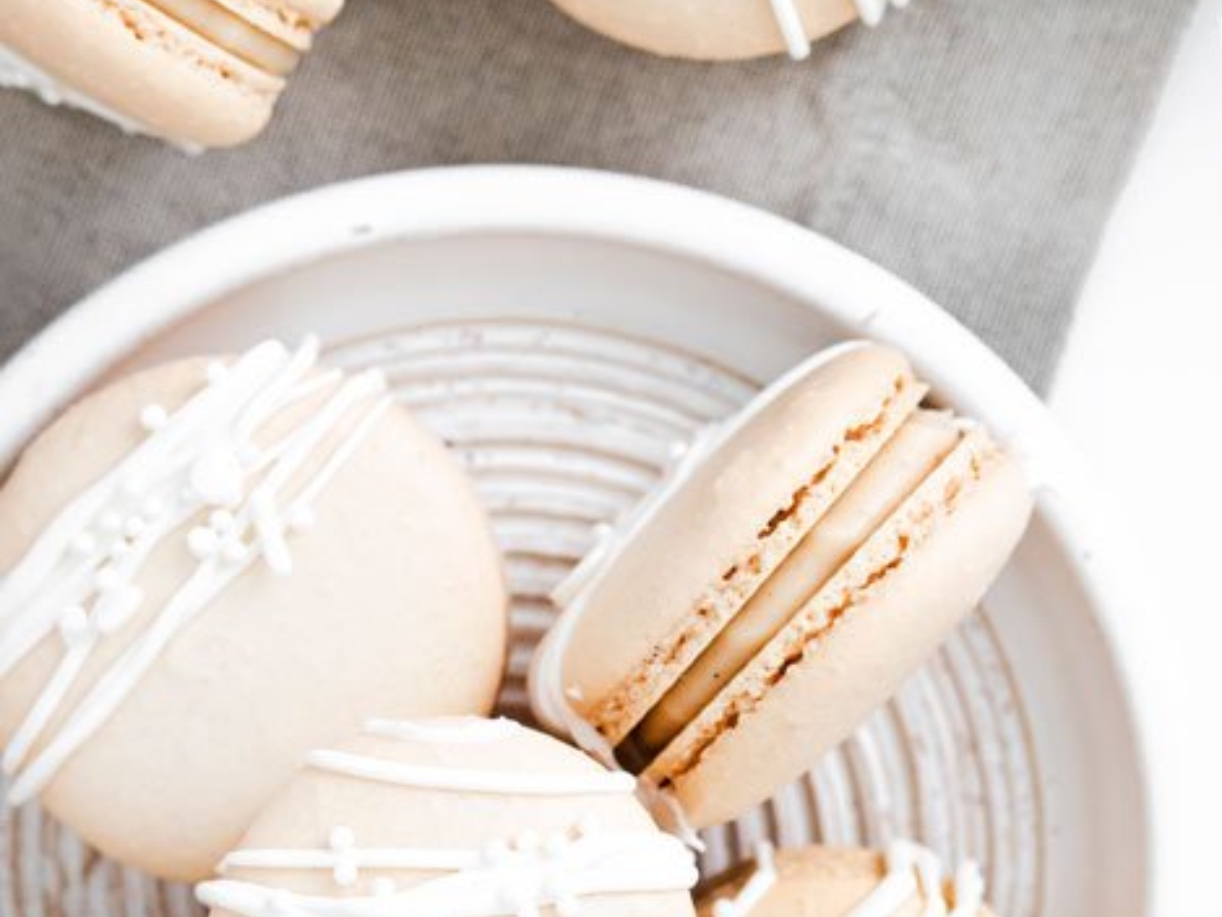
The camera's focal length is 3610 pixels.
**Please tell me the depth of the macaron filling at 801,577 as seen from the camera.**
It's about 29.7 centimeters away.

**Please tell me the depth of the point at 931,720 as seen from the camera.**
It's about 33.6 centimeters away.

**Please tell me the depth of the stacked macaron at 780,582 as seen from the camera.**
It's about 29.7 centimeters away.

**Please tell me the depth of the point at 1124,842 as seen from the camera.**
It's about 33.3 centimeters away.

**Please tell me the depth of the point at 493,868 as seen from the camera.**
It's about 29.0 centimeters away.

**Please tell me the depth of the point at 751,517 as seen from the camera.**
It's about 29.5 centimeters away.

